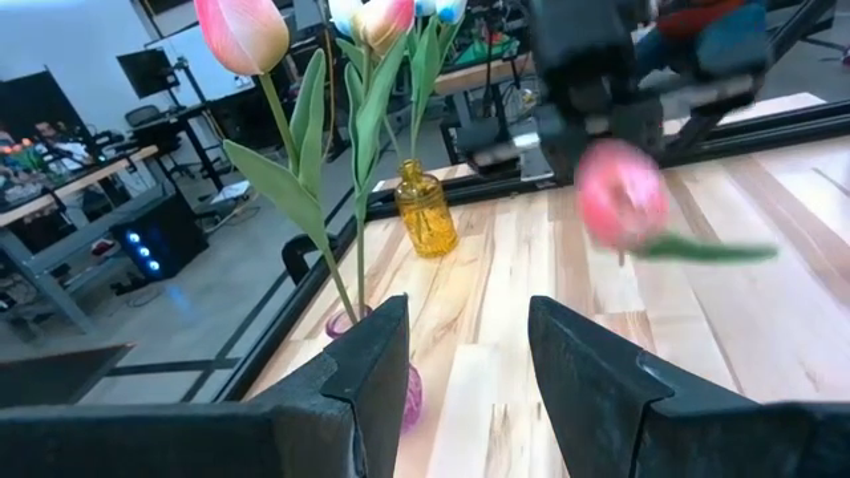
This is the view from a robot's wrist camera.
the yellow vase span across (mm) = 64
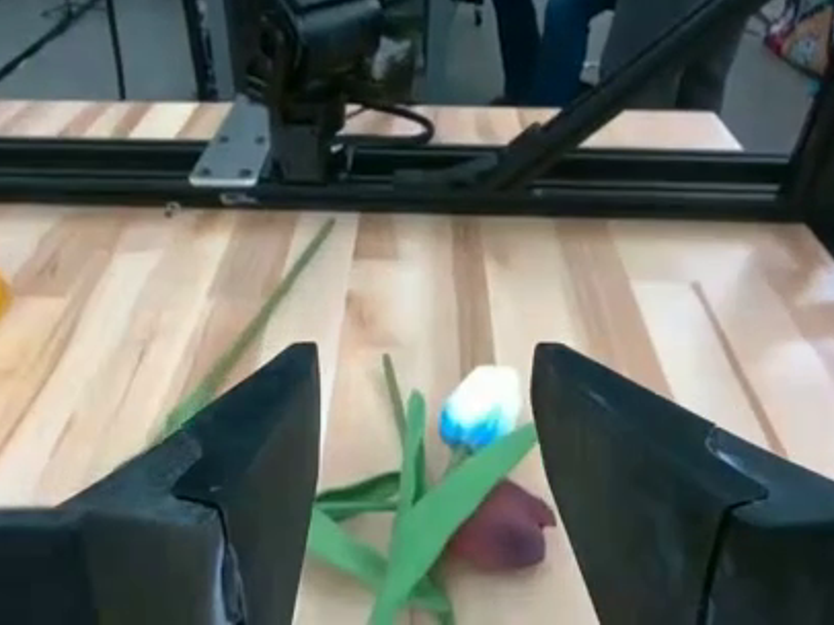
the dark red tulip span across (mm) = 30
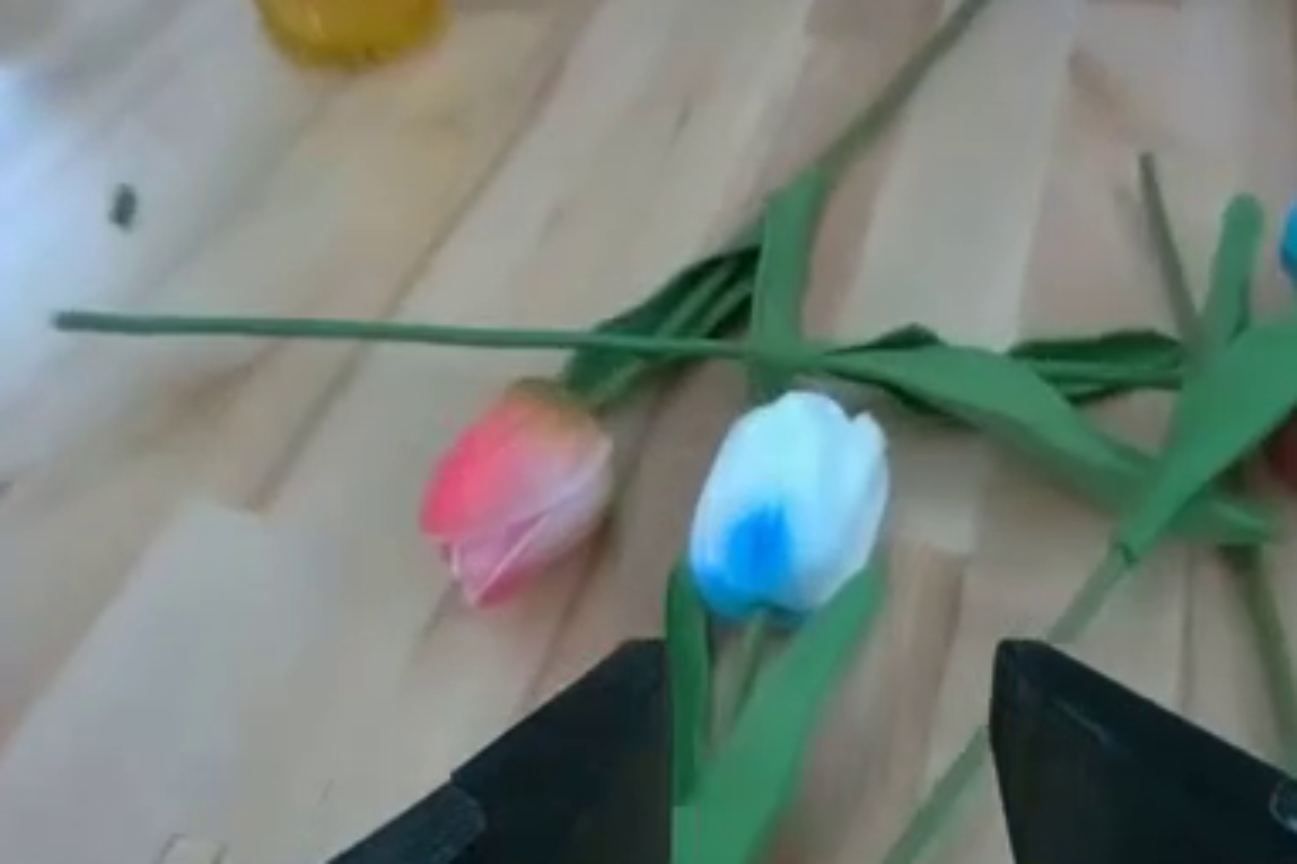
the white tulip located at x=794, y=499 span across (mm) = 34
